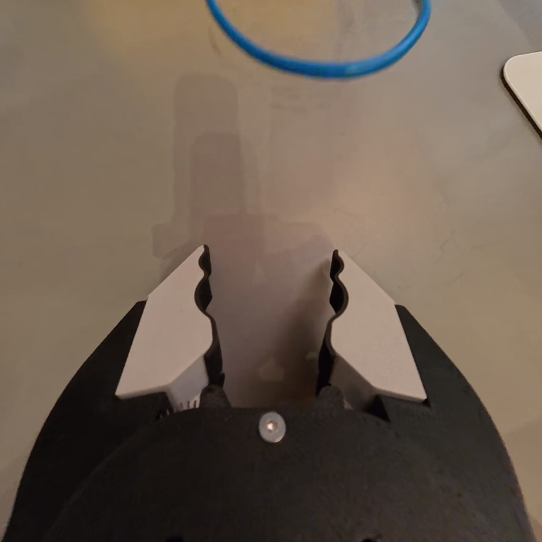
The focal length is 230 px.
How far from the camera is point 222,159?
17.2 centimetres

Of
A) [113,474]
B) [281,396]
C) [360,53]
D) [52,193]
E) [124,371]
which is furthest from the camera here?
[360,53]

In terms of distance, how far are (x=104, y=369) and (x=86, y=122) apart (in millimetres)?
197

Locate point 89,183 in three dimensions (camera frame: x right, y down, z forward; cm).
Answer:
(-12.6, -6.1, 15.8)

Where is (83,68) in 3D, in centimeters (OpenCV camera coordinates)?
(-15.1, -16.3, 18.3)

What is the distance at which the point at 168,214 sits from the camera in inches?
6.20

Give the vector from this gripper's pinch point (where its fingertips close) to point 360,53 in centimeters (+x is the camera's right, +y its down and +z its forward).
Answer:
(8.3, -18.9, 6.1)

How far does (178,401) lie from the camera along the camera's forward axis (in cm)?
6.4

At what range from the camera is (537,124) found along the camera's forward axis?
0.207 meters

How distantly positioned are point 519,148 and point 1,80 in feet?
1.393

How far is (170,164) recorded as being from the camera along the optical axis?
0.549 feet

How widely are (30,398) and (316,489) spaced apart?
163 mm

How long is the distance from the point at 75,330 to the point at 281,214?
0.147 meters

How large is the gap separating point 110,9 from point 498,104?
362mm

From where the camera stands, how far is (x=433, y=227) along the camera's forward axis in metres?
0.171

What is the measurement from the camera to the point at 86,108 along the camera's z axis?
17.4cm

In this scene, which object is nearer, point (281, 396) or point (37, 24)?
point (281, 396)

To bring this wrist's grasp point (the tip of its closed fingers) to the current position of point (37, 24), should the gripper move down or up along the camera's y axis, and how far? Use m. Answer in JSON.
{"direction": "up", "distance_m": 0.192}

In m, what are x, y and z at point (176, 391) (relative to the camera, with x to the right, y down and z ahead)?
(-0.026, 0.033, 0.062)

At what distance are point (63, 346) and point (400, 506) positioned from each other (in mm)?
169

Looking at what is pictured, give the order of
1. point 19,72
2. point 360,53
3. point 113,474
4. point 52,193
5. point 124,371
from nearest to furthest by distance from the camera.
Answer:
point 113,474 → point 124,371 → point 52,193 → point 19,72 → point 360,53

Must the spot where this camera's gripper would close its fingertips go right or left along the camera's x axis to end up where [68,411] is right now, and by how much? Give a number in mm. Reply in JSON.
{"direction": "left", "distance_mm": 50}

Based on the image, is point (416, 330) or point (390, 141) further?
point (390, 141)

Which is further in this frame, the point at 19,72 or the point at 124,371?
the point at 19,72

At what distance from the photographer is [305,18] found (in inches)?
8.66

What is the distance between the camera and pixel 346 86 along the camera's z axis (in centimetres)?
20.1

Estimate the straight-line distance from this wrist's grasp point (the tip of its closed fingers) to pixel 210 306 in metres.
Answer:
0.054
